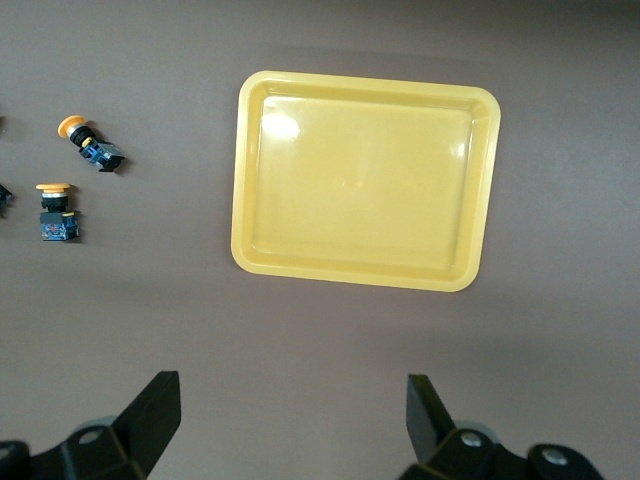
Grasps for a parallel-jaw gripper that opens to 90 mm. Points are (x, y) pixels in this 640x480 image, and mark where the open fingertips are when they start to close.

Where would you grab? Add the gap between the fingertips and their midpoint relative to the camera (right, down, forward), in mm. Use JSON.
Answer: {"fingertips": [[51, 182], [77, 240]], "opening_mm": 90, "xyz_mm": [-372, -43, 553]}

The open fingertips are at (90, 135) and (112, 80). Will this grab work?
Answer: No

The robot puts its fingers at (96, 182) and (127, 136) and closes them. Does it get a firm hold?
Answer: Yes

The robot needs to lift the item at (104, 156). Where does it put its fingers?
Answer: [[78, 162], [113, 126]]

